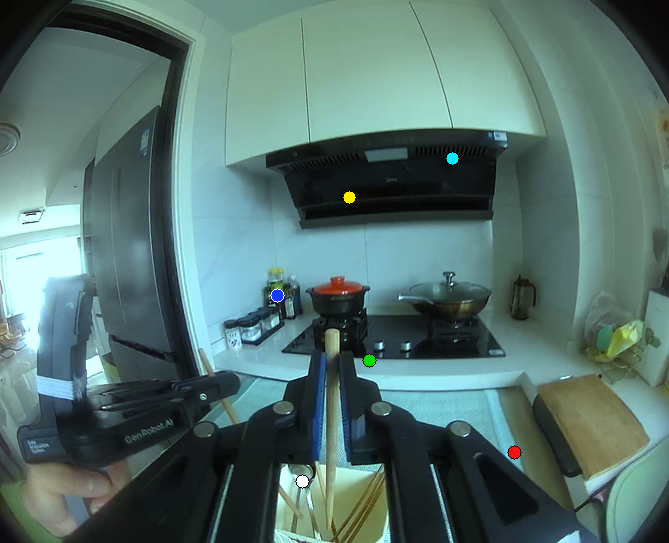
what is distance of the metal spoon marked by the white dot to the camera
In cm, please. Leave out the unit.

29.9

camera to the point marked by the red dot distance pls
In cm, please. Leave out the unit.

35.7

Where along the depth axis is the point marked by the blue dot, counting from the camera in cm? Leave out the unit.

123.2

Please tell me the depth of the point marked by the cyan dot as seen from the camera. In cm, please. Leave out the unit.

82.4

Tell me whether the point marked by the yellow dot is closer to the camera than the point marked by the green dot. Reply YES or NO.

NO

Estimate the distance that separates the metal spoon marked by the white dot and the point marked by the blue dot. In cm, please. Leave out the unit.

99.0

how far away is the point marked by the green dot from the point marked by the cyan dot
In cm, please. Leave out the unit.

81.3

